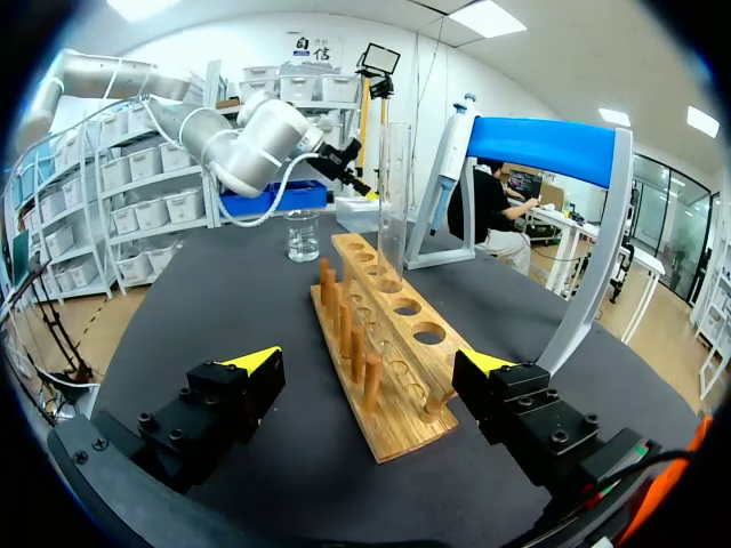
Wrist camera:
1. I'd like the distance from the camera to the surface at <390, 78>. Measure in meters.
About 1.51 m.
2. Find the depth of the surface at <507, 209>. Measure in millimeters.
That's 1441 mm.
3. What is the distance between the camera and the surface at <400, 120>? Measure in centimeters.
The depth is 223 cm.
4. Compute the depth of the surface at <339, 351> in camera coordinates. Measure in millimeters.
The camera is 220 mm from the surface at <339, 351>.
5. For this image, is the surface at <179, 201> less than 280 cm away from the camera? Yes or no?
yes
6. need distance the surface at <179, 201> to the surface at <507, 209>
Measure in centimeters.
That's roughly 239 cm.
